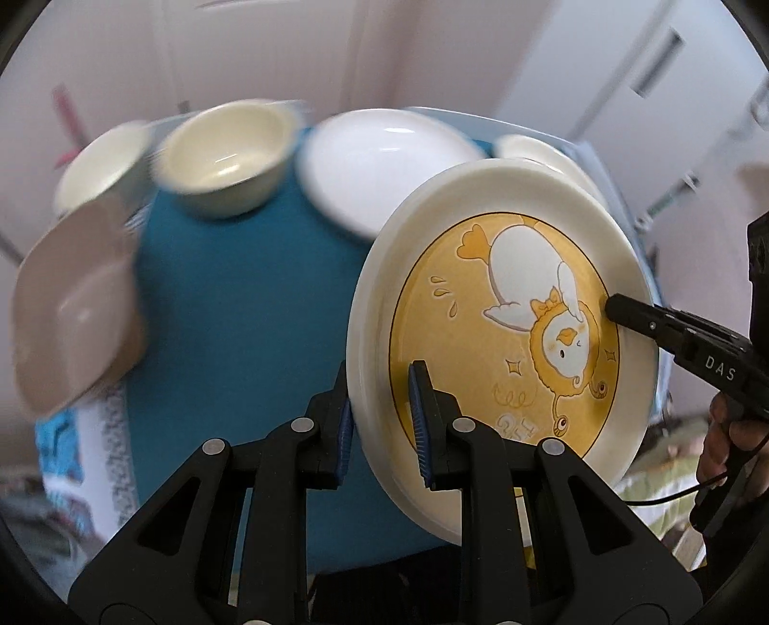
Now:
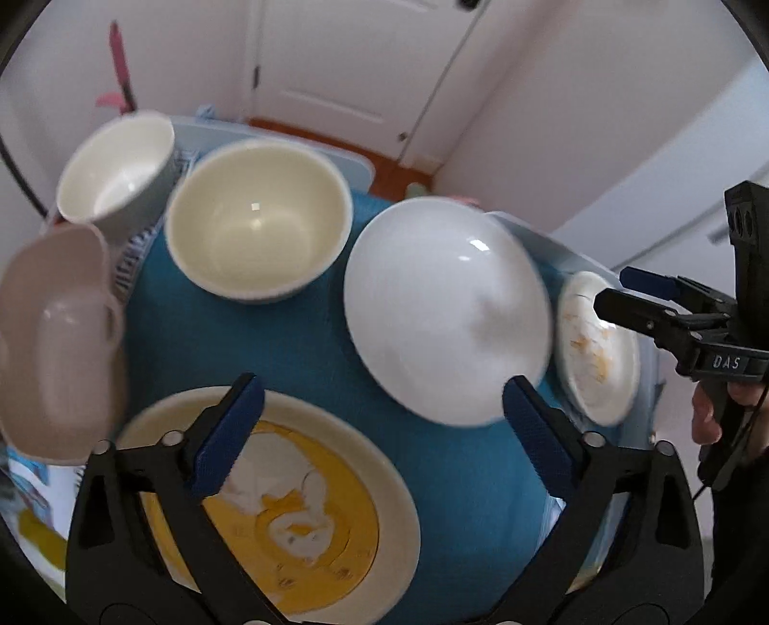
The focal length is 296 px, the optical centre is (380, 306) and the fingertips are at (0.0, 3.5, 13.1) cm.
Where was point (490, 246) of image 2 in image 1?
[413, 129]
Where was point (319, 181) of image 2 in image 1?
[264, 119]
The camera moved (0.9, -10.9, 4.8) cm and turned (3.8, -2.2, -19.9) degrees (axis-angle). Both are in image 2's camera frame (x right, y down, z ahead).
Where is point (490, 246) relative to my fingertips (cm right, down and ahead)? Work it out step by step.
Match in image 1: (413, 129)
Lens distortion: too large to triangulate
Depth ≈ 29.4 cm
Right of the camera ≈ 11.6 cm
Down from the camera ≈ -6.3 cm
Offset = (right, down, depth) - fingertips = (11.6, -6.3, 29.4) - (0.0, 3.5, 13.1) = (11.6, -9.8, 16.3) cm
Is that point where the fingertips would close? no
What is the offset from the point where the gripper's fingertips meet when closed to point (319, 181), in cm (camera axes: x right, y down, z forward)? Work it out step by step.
Match in image 1: (264, 119)
Lens distortion: too large to triangulate
Depth ≈ 21.9 cm
Right of the camera ≈ -4.9 cm
Down from the camera ≈ -10.0 cm
Offset = (right, down, depth) - fingertips = (-4.9, -10.0, 21.9) - (0.0, 3.5, 13.1) = (-4.9, -13.5, 8.8) cm
Is that point where the fingertips would close? no
